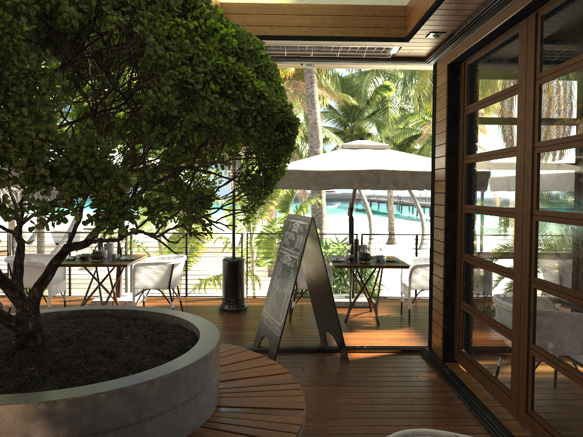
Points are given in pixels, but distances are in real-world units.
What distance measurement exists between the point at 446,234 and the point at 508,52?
1741 millimetres

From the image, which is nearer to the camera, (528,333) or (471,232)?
(528,333)

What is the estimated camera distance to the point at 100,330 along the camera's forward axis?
9.32 ft

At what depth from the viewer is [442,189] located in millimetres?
4843

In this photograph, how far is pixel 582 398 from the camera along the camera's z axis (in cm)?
284

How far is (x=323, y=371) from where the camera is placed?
459 cm

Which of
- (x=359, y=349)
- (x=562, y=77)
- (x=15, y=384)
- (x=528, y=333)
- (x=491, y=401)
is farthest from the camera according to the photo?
(x=359, y=349)

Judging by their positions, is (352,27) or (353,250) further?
(353,250)

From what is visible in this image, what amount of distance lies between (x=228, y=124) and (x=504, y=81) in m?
2.88

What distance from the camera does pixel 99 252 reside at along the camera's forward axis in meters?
6.31

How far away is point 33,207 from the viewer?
1.53 meters

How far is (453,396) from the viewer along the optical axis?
404cm

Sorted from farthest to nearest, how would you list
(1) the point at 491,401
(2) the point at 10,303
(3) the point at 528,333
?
(2) the point at 10,303, (1) the point at 491,401, (3) the point at 528,333

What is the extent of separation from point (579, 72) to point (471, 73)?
169 centimetres

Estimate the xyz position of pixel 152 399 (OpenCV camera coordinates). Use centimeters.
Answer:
(-58, 80, 211)

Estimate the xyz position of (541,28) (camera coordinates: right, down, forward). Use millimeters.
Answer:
(1636, -1185, 3307)

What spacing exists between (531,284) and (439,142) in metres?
1.95

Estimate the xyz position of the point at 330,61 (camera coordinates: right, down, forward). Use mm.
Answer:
(389, -1474, 5036)

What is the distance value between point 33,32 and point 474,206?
3796 mm

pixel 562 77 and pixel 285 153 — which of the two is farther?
pixel 562 77

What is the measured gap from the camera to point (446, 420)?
362 centimetres

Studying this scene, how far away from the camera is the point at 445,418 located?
365cm

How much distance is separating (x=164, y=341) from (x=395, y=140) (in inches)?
1428
